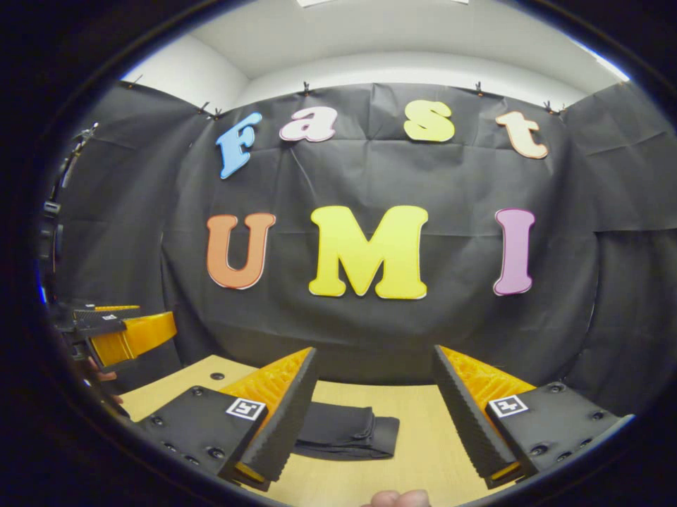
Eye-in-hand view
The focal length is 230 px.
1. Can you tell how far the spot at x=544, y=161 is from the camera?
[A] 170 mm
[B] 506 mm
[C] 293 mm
B
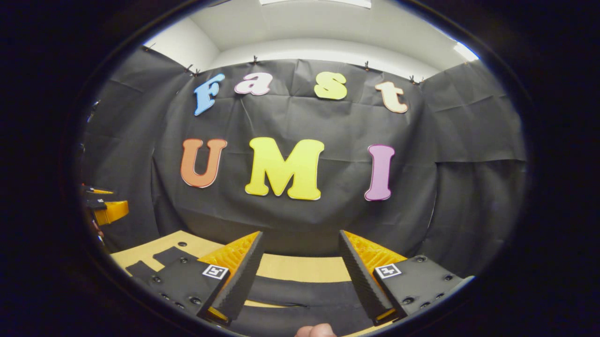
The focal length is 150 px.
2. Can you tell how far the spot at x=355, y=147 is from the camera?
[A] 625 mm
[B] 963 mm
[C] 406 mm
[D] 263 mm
A
